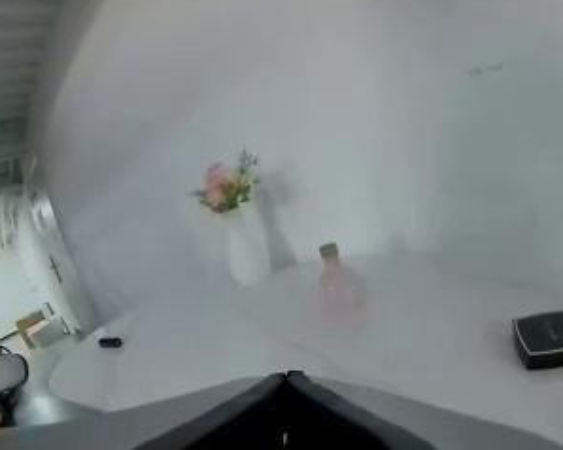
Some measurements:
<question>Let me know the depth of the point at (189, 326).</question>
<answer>58.0cm or so.</answer>
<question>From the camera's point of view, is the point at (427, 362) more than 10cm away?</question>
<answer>Yep</answer>
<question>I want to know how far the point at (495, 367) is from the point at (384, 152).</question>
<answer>Looks like 45.2cm.</answer>
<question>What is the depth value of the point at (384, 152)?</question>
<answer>About 56.4cm from the camera.</answer>
